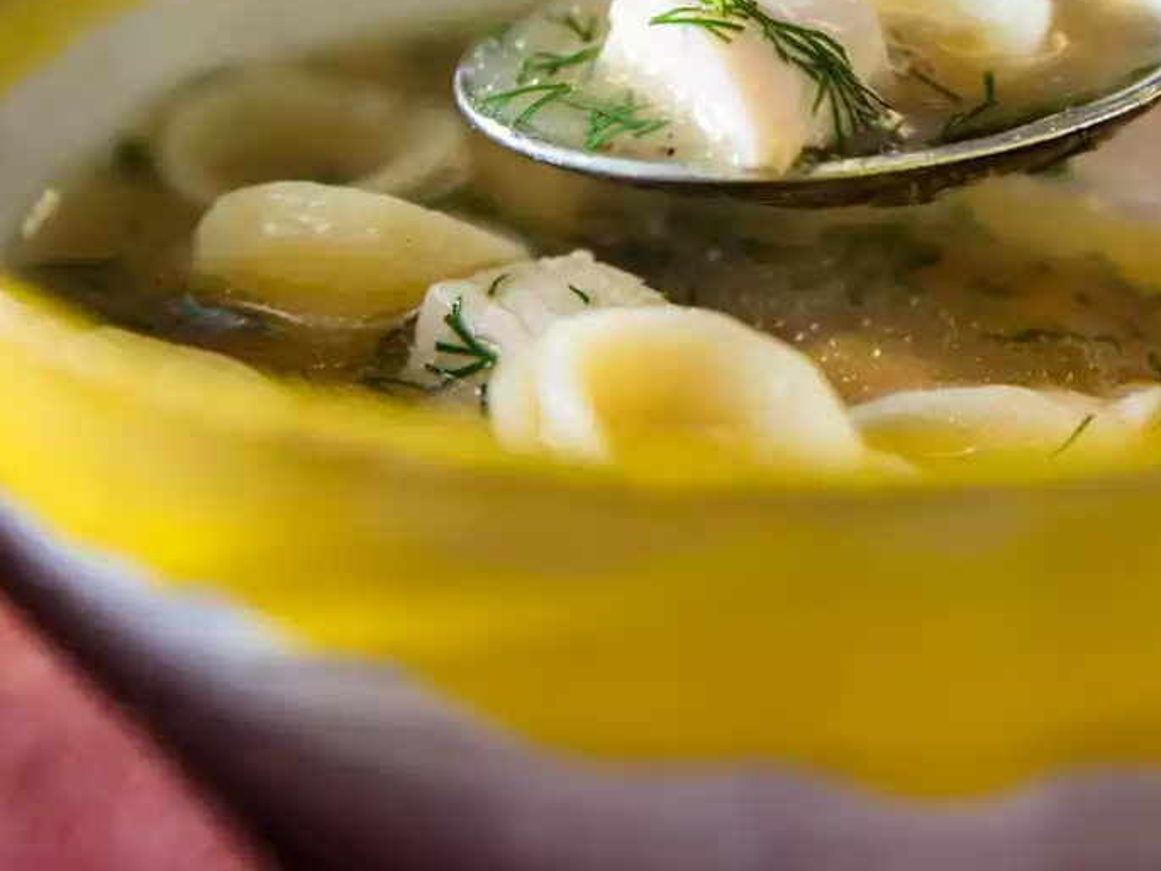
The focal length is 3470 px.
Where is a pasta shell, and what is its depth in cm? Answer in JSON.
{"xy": [683, 390], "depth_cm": 24.8}
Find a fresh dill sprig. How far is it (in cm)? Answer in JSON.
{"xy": [794, 51], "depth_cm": 29.4}
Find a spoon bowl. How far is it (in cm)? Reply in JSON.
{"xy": [931, 165], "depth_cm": 29.2}
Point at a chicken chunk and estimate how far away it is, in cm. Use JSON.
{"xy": [739, 49], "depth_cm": 28.9}
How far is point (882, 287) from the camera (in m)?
0.296
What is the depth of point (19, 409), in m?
0.221
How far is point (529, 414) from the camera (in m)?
0.242
